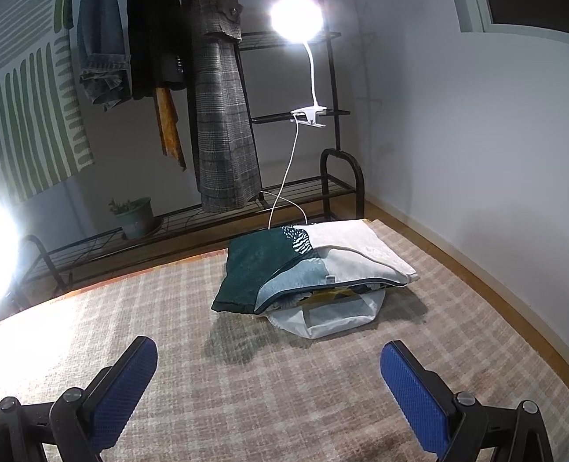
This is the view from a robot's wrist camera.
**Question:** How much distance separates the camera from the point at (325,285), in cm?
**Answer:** 37.7cm.

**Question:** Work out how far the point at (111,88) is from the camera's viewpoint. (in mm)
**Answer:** 548mm.

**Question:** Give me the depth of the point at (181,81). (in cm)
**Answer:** 57.9cm.

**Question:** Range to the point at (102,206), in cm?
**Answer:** 129.3cm.

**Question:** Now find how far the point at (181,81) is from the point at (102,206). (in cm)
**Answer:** 108.0cm.

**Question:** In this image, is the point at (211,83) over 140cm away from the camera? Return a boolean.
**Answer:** False

